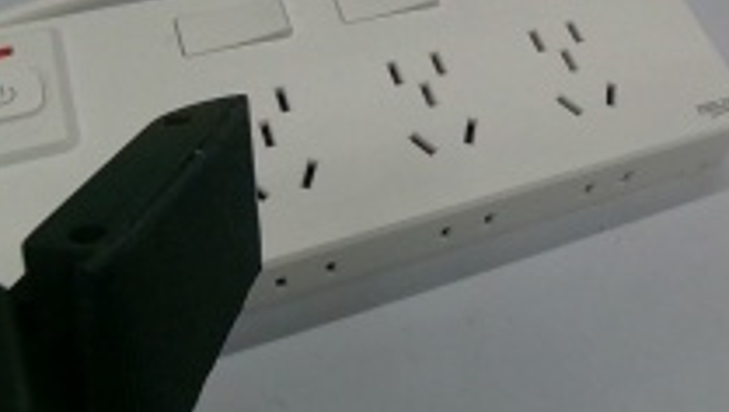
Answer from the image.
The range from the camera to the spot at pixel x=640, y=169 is 205 millimetres.
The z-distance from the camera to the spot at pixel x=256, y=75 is 203 millimetres.
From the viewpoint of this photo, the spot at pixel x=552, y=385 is 194 millimetres away.
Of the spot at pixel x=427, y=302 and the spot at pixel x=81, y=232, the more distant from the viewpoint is the spot at pixel x=427, y=302.
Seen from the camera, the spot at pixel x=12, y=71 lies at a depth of 198 millimetres.
